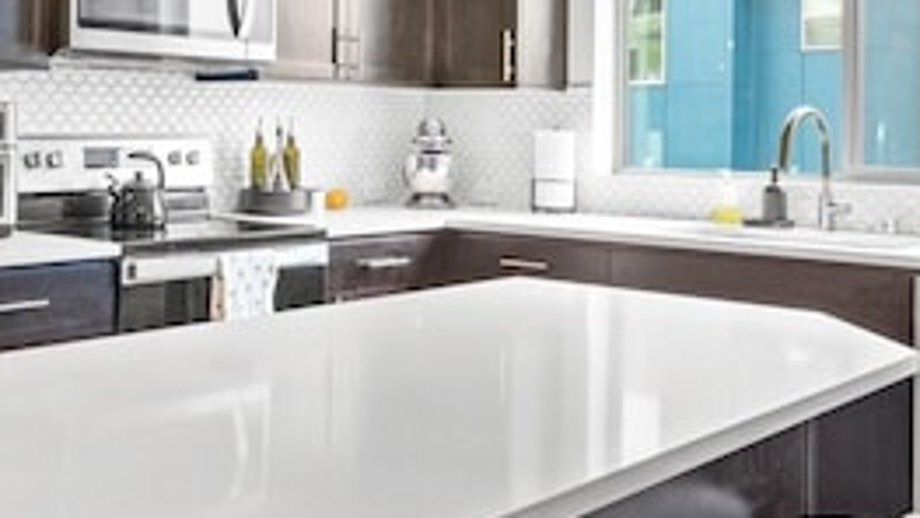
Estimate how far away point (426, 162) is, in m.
5.219
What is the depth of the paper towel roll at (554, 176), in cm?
489.1
